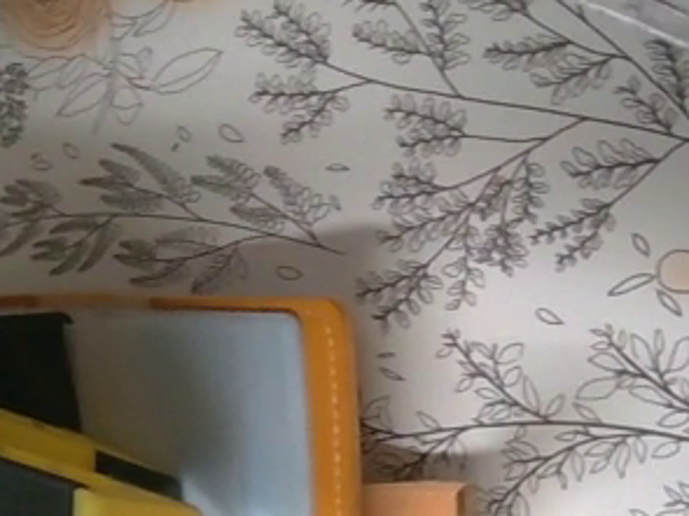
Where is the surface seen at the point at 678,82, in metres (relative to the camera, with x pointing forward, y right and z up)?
(0.186, 0.067, 0.035)

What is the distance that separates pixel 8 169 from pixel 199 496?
0.11 metres

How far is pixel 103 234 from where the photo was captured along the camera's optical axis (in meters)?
0.24

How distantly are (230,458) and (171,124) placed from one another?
8.5cm

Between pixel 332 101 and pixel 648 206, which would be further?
pixel 332 101

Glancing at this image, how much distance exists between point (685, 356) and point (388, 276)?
65 millimetres

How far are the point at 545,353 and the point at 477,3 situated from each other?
7.7 cm

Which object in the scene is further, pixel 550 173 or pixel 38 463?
pixel 550 173

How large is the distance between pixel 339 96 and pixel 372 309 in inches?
1.95

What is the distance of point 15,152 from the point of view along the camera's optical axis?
0.25 metres

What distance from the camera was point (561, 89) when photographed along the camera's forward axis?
7.65 inches

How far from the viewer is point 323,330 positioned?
0.608ft

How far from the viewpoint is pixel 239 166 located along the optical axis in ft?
0.73

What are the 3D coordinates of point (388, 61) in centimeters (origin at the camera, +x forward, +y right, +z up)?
(20.8, 1.0, 4.4)

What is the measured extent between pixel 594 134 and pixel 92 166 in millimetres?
126

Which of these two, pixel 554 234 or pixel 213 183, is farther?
pixel 213 183

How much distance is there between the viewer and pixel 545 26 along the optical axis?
0.641ft

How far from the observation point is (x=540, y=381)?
196 mm

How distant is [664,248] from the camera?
0.19 metres

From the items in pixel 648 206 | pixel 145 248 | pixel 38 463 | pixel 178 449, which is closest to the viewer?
pixel 38 463

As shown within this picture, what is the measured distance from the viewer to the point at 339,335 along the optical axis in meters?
0.18

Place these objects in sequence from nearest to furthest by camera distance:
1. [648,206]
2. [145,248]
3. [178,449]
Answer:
[648,206] → [178,449] → [145,248]

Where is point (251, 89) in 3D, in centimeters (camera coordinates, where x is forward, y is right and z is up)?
(22.0, -2.3, 4.0)
